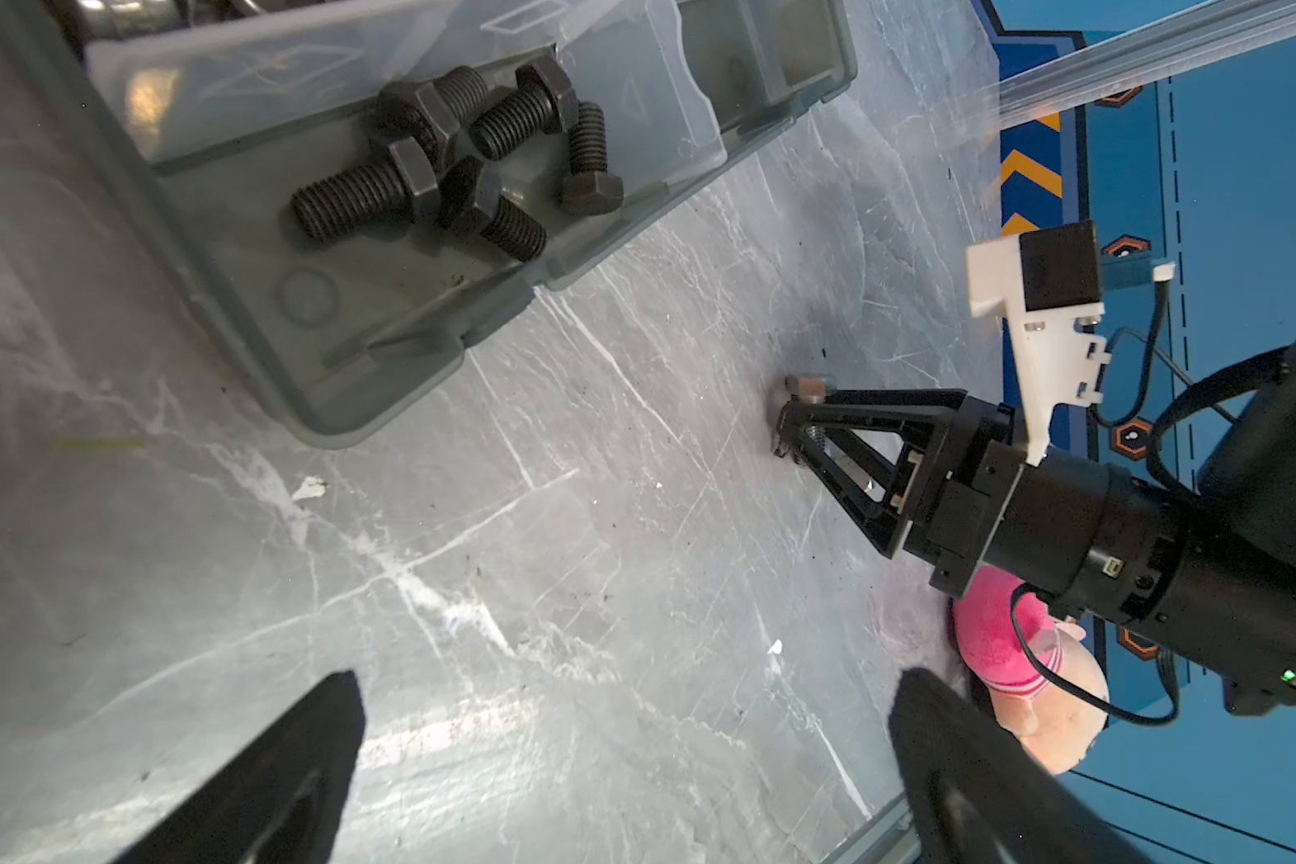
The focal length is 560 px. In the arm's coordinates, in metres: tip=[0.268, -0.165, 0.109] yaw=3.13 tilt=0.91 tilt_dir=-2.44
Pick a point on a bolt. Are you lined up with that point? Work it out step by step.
Bolt: pixel (537, 109)
Spot straight below the gripper: (393, 591)
Gap right in the image ≈ 0.033 m
Gap up in the image ≈ 0.142 m
Image right, in the arm's axes = (cos(yaw), sin(yaw)) = (cos(3.13), sin(3.13)) = (-1.000, 0.012)
Image up, in the arm's axes = (-sin(yaw), cos(yaw)) = (-0.012, -1.000)
Move = gap right · image right + gap up · image up = 0.033 · (-1.000, 0.012) + 0.142 · (-0.012, -1.000) = (-0.035, -0.142) m
Target = tip + move = (0.268, -0.165) + (-0.035, -0.142) = (0.233, -0.307) m
Distance to move = √((-0.035)² + (-0.142)²) = 0.146 m
Lined up (within 0.02 m)? 0.146 ≥ 0.02, so no
